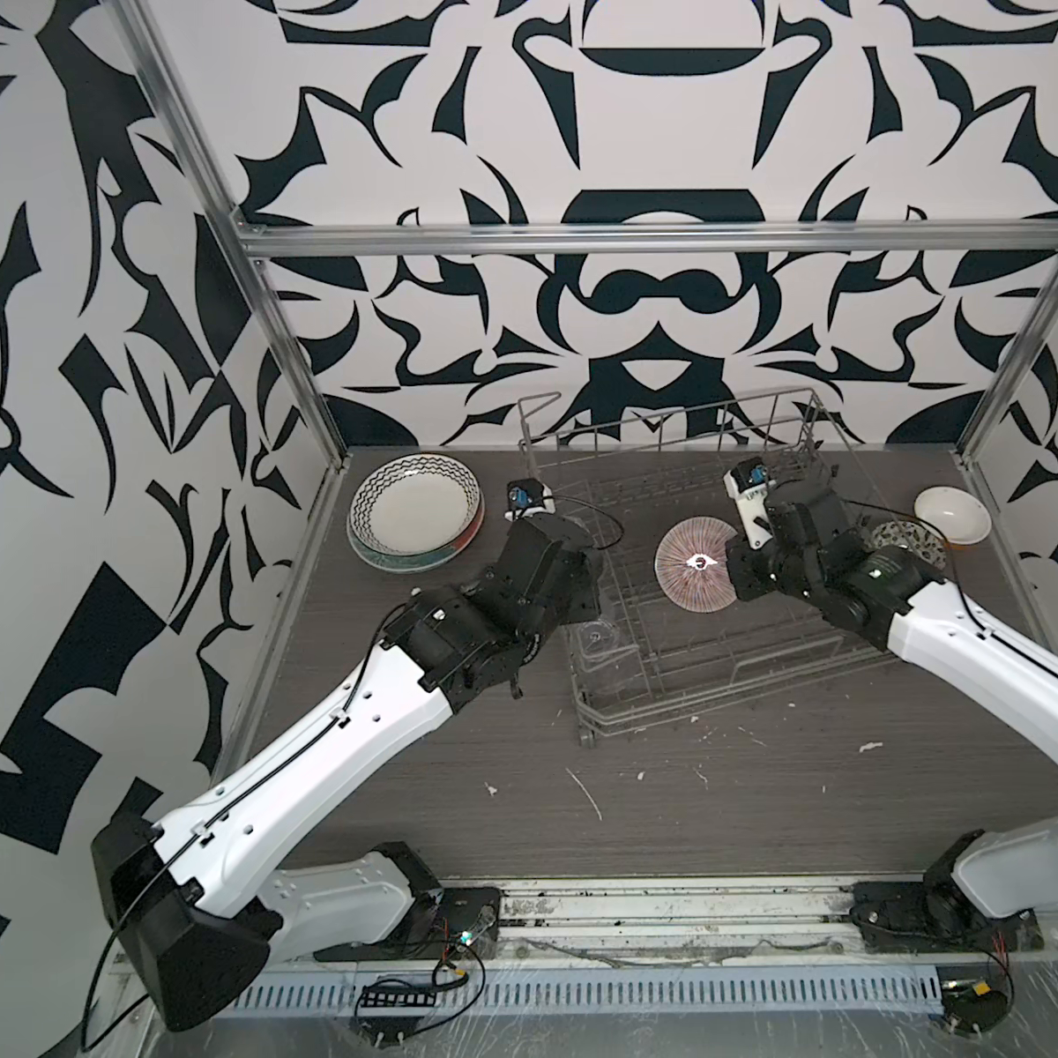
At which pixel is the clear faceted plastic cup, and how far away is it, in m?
(597, 666), 0.734 m
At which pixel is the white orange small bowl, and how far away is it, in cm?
(956, 516), 110.4 cm
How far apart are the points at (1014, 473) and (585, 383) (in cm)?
74.3
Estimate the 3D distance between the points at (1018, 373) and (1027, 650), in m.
0.79
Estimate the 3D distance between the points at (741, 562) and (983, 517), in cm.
58.6
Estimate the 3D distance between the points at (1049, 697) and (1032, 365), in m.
0.83
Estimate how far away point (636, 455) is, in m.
1.11
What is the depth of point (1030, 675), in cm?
48.0
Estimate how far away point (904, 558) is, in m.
0.58
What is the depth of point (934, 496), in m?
1.09
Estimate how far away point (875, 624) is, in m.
0.56
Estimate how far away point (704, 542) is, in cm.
83.4
